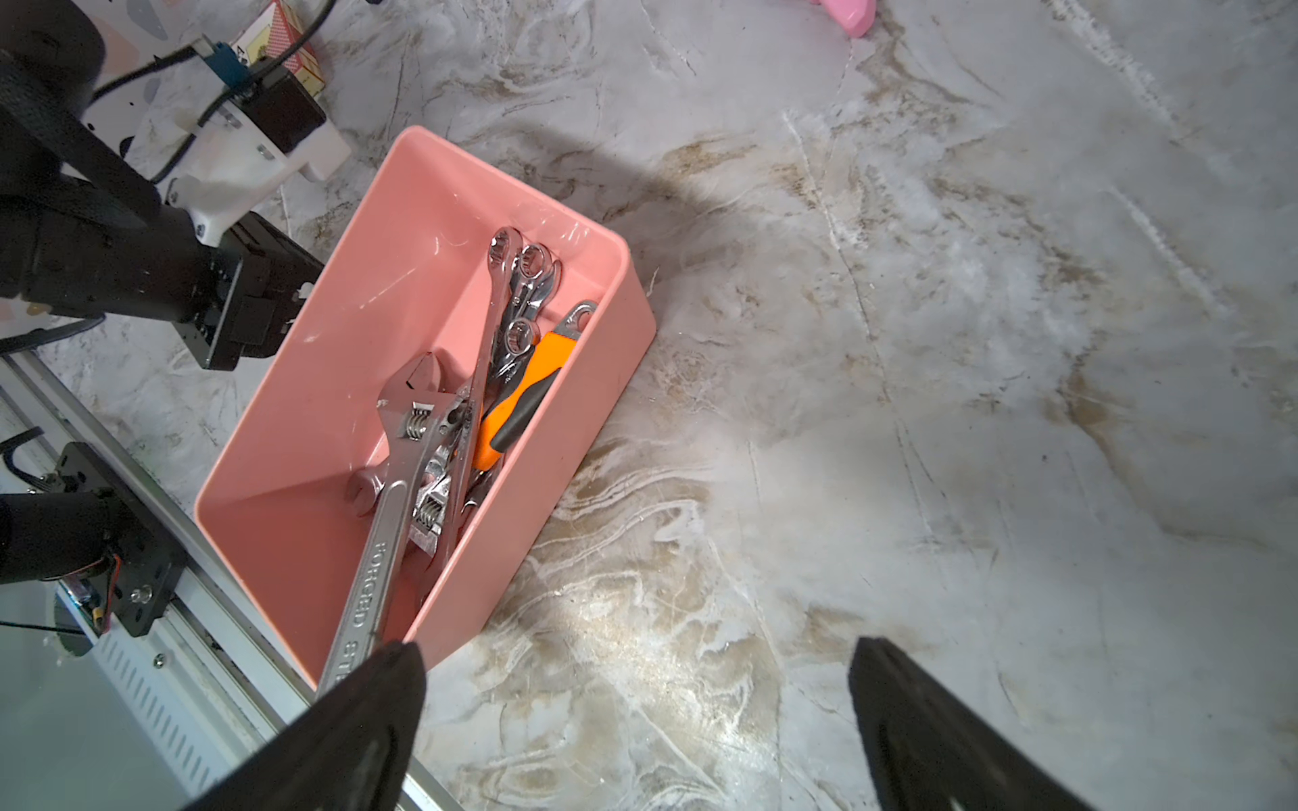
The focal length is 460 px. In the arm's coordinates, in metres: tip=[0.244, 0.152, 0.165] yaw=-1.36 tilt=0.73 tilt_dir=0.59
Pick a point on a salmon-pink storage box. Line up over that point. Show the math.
Salmon-pink storage box: at (399, 297)
Spot straight below the gripper: (735, 570)
Offset right in the image ~ -0.192 m
Offset up in the image ~ 0.146 m
Image right, in the arm's axes = (cos(yaw), sin(yaw)) = (cos(-1.36), sin(-1.36)) = (0.209, -0.978)
Image up, in the arm's axes = (-sin(yaw), cos(yaw)) = (0.978, 0.209)
Move = offset right * image right + offset up * image up = -0.192 * (0.209, -0.978) + 0.146 * (0.978, 0.209) = (0.103, 0.218) m
Target = tip + move = (0.244, 0.152) + (0.103, 0.218) = (0.347, 0.370) m
Distance to move = sqrt(0.103**2 + 0.218**2) = 0.241 m
Lined up before the move (within 0.02 m)? 0.241 >= 0.02, so no
